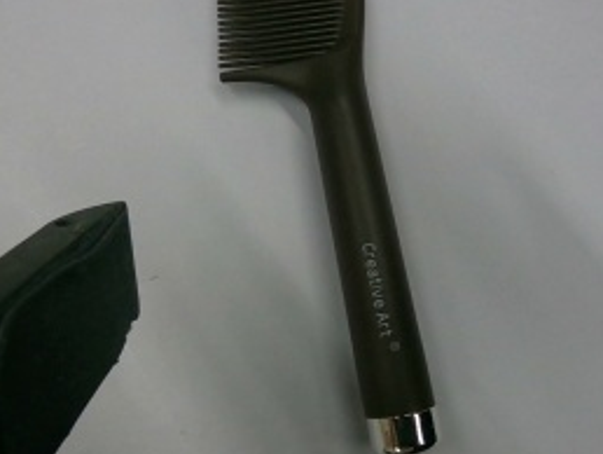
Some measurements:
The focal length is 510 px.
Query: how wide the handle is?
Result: approximately 1.6 centimetres
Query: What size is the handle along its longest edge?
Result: approximately 9.2 centimetres
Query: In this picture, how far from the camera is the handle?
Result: approximately 12.4 centimetres
